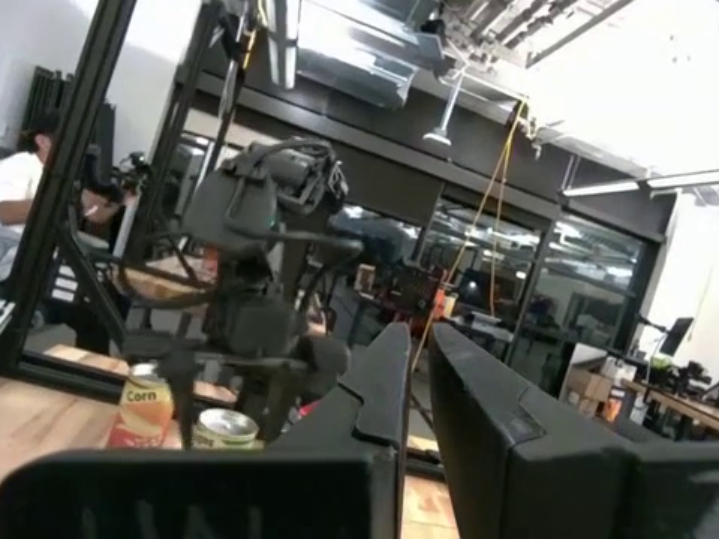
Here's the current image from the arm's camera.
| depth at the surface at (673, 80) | 3.51 metres |
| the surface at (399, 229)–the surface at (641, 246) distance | 2.73 metres |
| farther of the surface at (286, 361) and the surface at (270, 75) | The surface at (270, 75) |
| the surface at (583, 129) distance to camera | 4.65 metres |
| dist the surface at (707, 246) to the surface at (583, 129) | 1.75 metres |
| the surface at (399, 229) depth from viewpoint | 5.03 metres |
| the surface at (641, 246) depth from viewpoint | 5.25 metres |
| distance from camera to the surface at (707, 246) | 4.73 metres |
